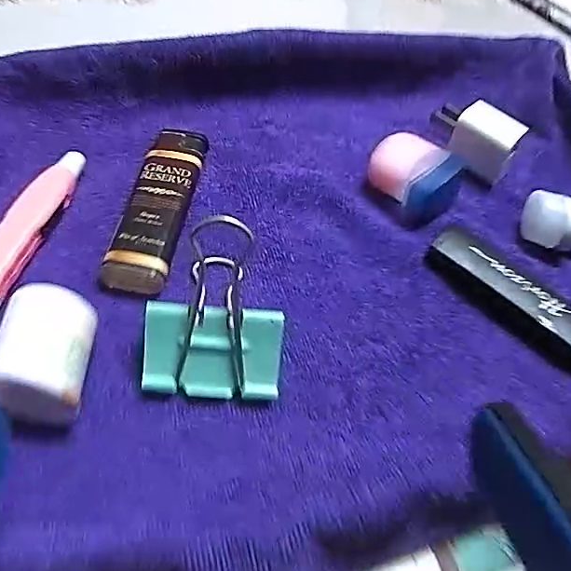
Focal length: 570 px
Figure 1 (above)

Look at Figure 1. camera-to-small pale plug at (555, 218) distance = 8.5 inches
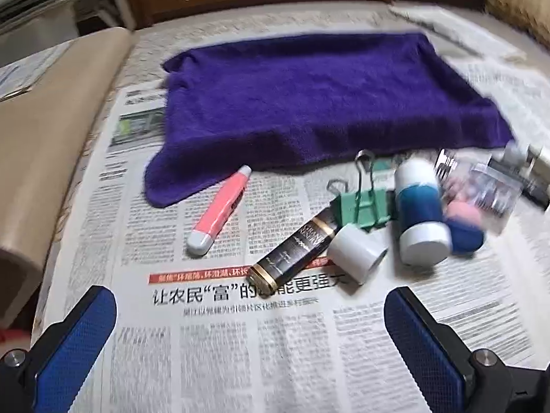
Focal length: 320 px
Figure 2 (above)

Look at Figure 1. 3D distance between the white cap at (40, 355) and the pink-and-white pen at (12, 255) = 2.1 inches
